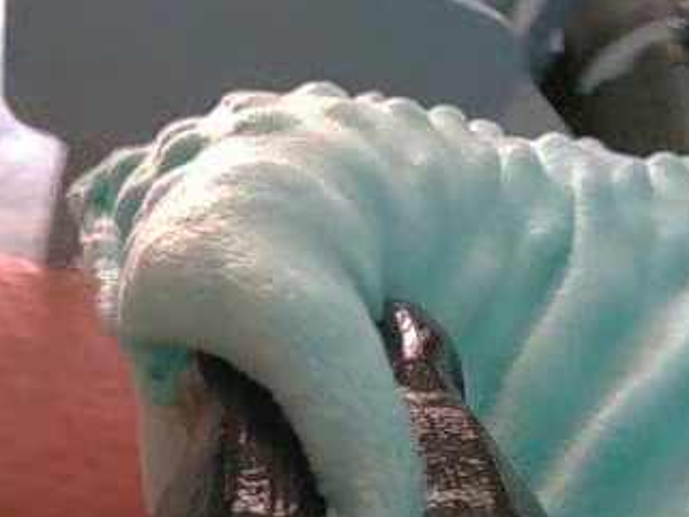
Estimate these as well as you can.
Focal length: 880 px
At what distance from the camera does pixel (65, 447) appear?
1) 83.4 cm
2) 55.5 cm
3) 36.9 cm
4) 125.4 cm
2) 55.5 cm
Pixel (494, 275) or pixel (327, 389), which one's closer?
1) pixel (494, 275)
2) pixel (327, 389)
2) pixel (327, 389)
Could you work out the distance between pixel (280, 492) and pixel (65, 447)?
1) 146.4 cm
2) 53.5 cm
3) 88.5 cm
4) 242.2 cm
2) 53.5 cm
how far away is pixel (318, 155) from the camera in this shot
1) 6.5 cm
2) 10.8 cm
2) 10.8 cm
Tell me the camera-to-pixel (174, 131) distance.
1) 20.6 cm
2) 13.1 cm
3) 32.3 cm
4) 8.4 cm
2) 13.1 cm
